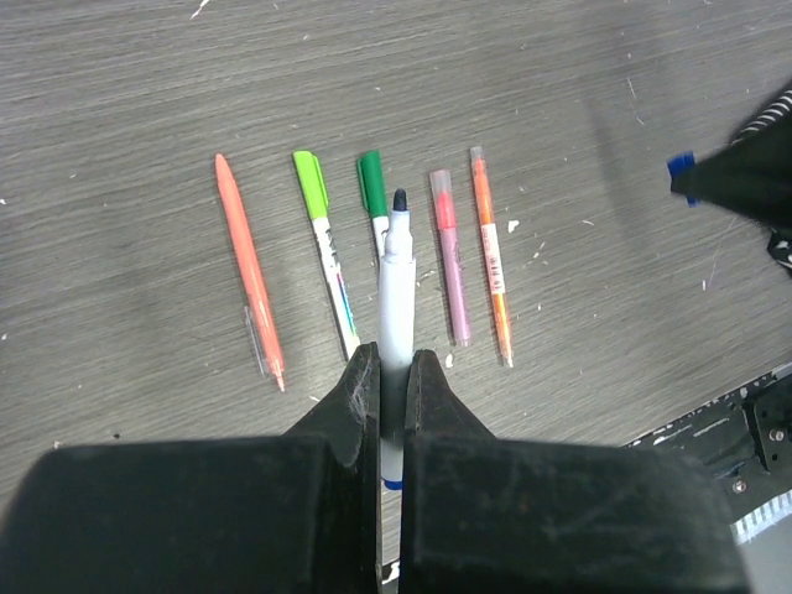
Q: Suppose the image is mirrored so that its top and bottom trade places. Is the orange pen at x=229, y=192 then on the left or right side?
A: Left.
Q: Suppose a tracker confused the two and placed the white pen at x=397, y=265 at the orange pen at x=229, y=192's location. In the image, is its error toward the left or right?
A: Left.
Q: When the white pen at x=397, y=265 and the blue pen cap at x=683, y=161 are slid together sideways, which edge of the blue pen cap at x=683, y=161 makes contact, right or left?
A: Left.
